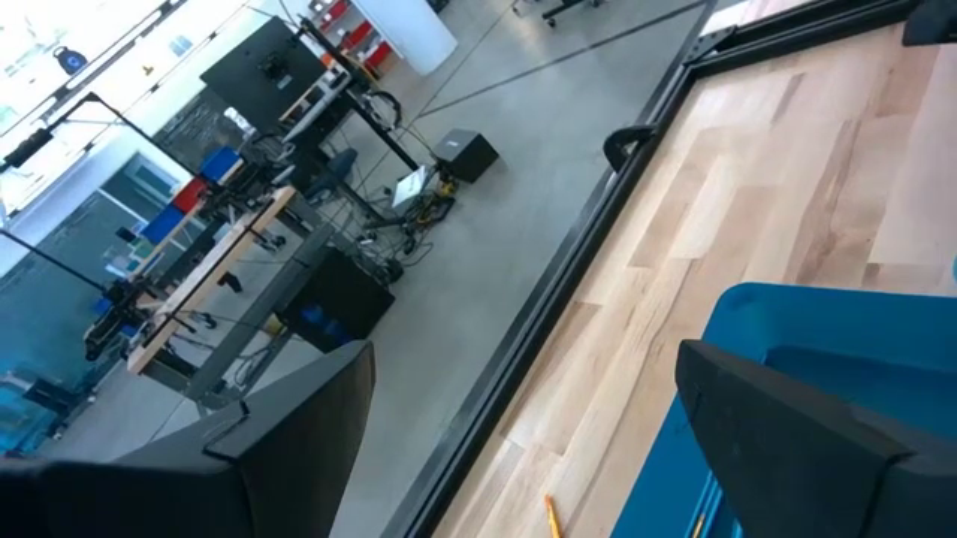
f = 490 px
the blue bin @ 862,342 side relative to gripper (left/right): Right
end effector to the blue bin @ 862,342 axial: 0.190 meters
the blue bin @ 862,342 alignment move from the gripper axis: 0.243 meters to the right, 0.098 meters down
